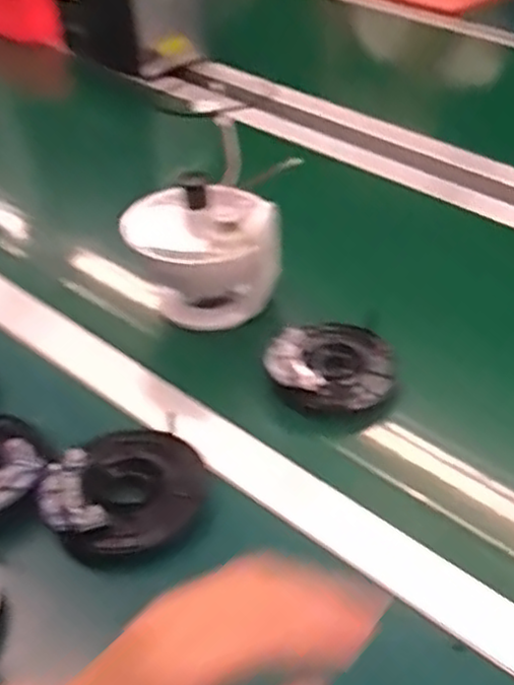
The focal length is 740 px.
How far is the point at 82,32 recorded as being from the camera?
3.966 ft

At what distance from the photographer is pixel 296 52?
5.240 feet

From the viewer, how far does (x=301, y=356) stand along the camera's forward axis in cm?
58.0

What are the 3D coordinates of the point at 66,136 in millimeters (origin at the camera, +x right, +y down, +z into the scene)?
(-324, -352, 1407)

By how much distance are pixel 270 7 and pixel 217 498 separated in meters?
1.26

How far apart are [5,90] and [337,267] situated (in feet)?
2.23

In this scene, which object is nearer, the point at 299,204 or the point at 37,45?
the point at 299,204

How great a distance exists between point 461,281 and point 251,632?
2.659ft

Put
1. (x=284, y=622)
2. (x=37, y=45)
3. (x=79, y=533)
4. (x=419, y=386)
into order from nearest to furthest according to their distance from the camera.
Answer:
(x=284, y=622)
(x=79, y=533)
(x=419, y=386)
(x=37, y=45)

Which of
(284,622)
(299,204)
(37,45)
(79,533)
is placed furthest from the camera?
(37,45)

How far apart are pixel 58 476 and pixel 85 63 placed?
0.94 meters

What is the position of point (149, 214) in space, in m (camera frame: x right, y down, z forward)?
(-0.085, -0.102, 0.647)

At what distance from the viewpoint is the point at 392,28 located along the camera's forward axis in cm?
174.8

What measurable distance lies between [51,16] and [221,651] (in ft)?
3.73

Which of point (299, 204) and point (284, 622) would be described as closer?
point (284, 622)

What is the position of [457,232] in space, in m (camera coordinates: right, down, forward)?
(0.263, -0.138, 0.955)

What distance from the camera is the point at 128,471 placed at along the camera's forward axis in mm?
499

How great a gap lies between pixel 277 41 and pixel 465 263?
0.79 m

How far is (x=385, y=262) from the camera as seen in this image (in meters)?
0.96

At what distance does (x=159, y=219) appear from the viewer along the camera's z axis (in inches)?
25.07

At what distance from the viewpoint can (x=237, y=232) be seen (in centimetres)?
59.7

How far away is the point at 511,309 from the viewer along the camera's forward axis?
0.99 m

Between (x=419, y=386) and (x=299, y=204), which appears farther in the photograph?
(x=419, y=386)
